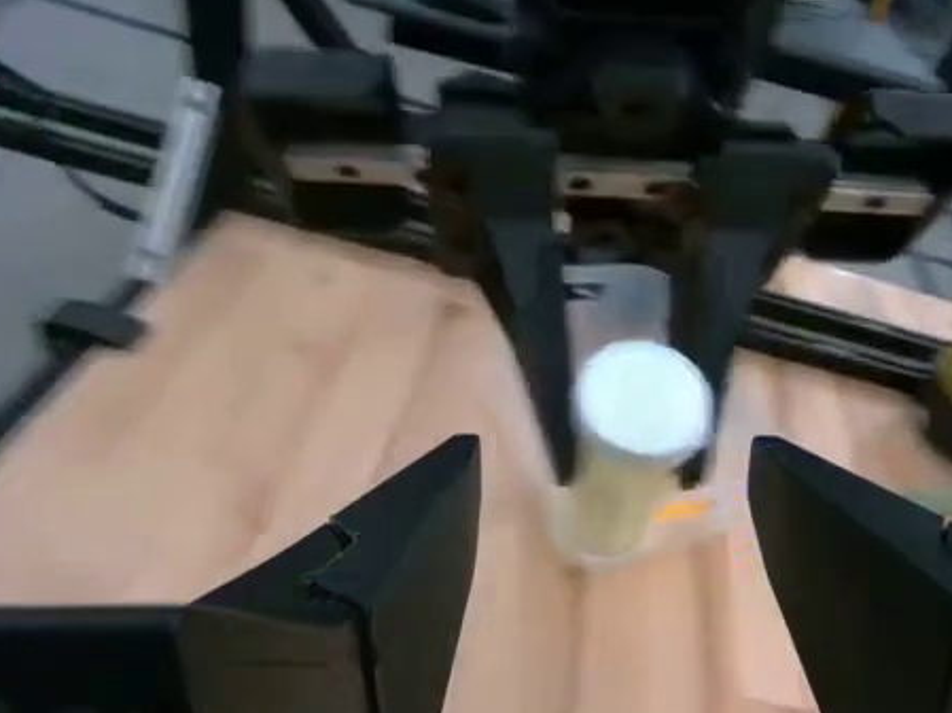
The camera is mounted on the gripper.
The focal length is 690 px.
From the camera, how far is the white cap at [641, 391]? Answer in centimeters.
13.4 cm
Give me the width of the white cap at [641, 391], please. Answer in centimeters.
2.8 cm
